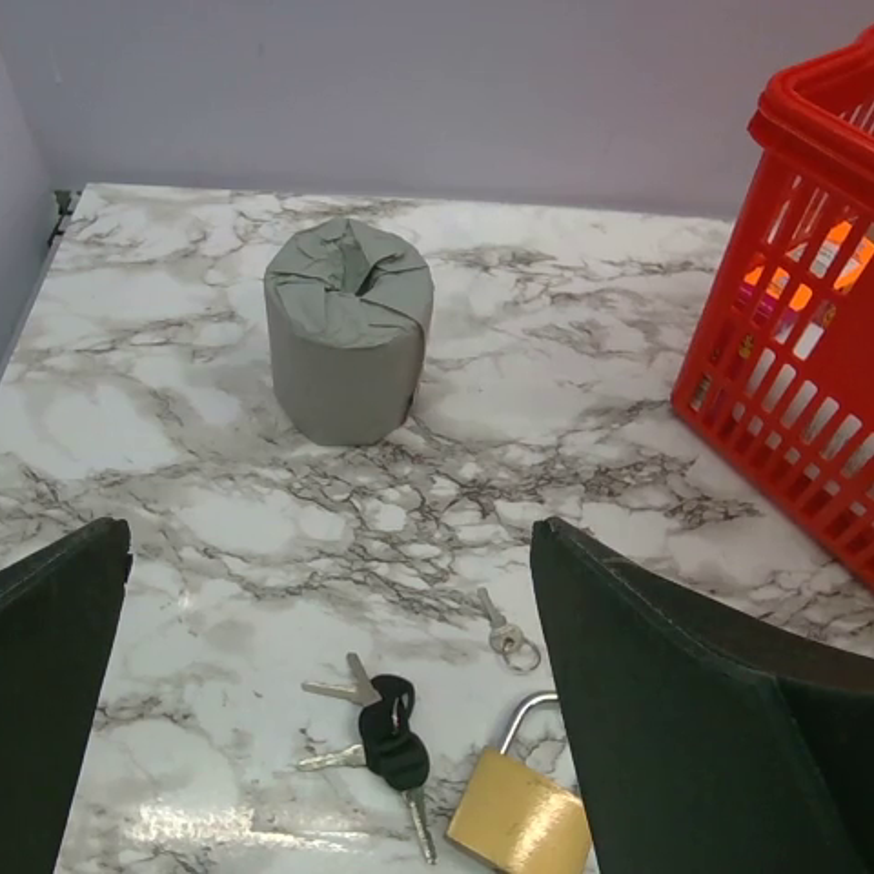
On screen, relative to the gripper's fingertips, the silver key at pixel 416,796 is lower.
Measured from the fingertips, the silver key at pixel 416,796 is 11.1 inches away.
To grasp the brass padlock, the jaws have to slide right.
